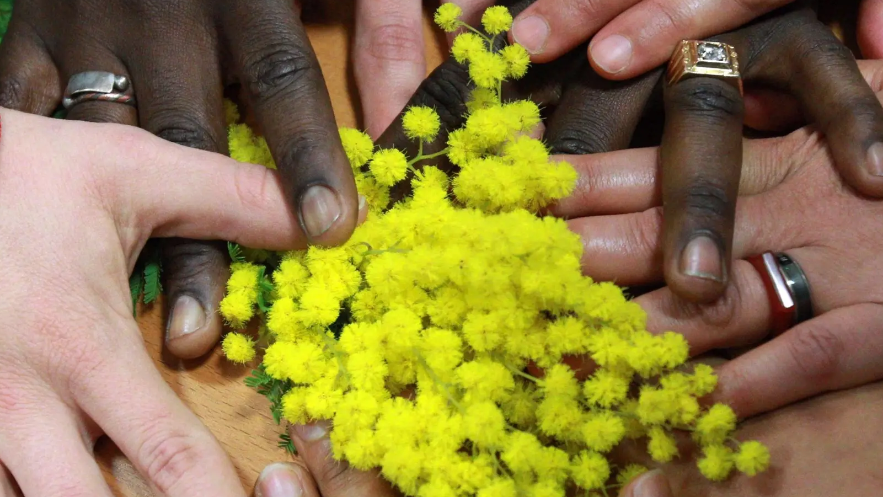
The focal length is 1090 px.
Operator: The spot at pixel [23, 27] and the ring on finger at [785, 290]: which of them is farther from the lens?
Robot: spot at pixel [23, 27]
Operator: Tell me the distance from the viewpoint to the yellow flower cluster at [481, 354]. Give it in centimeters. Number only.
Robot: 24.7
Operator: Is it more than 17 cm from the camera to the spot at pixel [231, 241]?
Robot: Yes
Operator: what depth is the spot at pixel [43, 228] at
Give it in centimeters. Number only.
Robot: 27.8
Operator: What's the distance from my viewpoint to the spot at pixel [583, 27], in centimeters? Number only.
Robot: 30.7
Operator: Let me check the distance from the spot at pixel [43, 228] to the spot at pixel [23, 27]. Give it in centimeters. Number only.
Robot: 8.1
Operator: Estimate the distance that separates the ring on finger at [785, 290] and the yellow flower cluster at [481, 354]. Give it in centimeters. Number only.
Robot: 8.1
